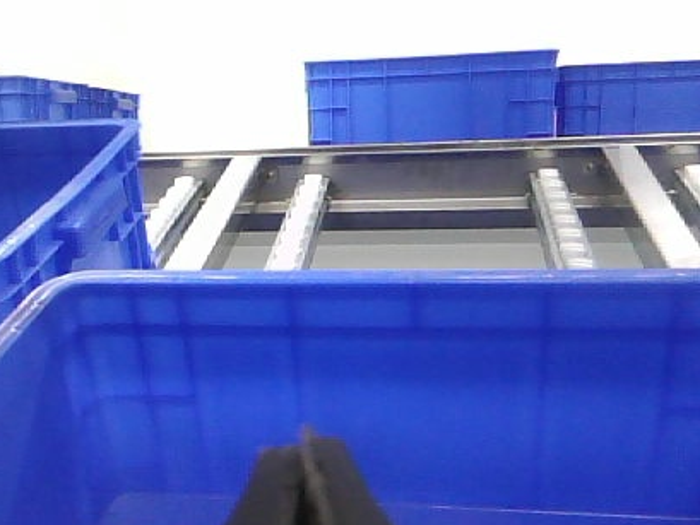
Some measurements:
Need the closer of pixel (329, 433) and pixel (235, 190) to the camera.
pixel (329, 433)
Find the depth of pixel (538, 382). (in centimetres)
about 48.3cm
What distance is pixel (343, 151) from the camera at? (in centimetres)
about 116.2cm
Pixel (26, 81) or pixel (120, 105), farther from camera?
pixel (120, 105)
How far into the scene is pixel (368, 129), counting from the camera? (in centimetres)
about 154.2cm
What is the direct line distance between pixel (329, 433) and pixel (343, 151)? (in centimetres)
about 70.0cm
